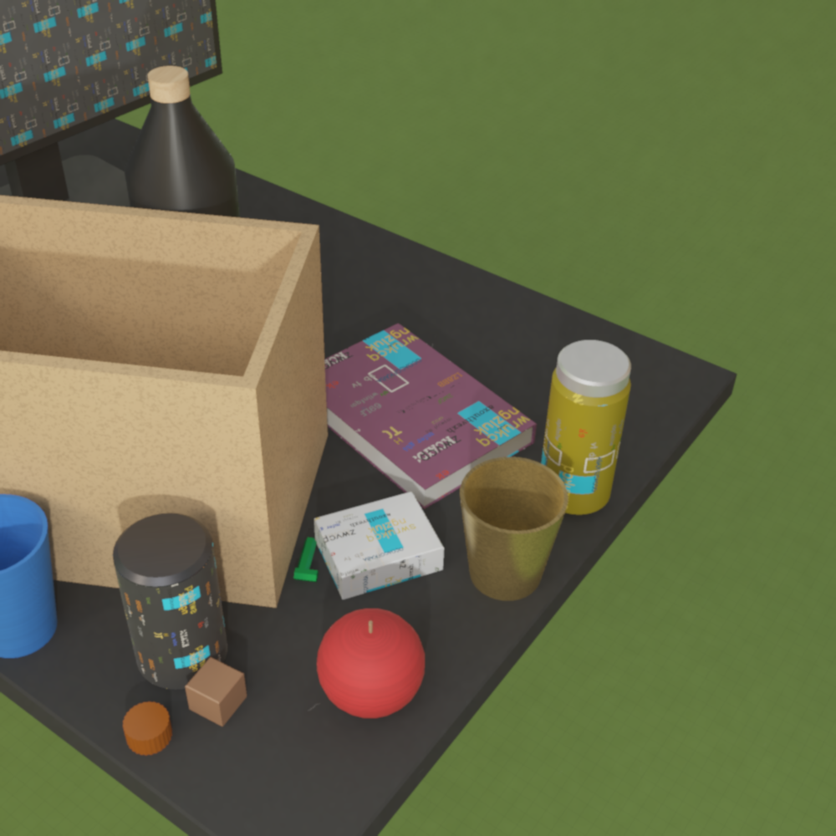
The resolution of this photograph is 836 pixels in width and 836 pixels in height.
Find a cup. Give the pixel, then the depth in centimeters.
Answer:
(513, 508), 90.7 centimeters

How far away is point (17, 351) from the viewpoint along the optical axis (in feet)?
3.29

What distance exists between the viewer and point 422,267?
1.24m

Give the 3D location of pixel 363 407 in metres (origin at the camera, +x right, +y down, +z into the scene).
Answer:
(-0.049, -0.009, 1.024)

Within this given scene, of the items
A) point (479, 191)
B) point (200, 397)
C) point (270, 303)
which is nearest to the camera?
point (200, 397)

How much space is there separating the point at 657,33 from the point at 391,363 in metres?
2.83

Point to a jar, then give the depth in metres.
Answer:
(587,421), 0.887 metres

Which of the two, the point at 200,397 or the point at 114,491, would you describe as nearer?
the point at 200,397

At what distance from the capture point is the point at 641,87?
128.03 inches

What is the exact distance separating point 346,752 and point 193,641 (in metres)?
0.13

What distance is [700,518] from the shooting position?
1982 mm

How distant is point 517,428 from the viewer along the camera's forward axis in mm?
1008

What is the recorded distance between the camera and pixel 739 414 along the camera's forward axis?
219.2 cm

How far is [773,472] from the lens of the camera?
2073mm

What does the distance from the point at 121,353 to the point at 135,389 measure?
0.812 ft

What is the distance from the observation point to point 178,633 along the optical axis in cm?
77.7

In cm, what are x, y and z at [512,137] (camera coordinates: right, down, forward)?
(25.0, -73.9, 301.1)

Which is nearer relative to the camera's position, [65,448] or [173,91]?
[65,448]

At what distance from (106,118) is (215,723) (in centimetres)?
76.2
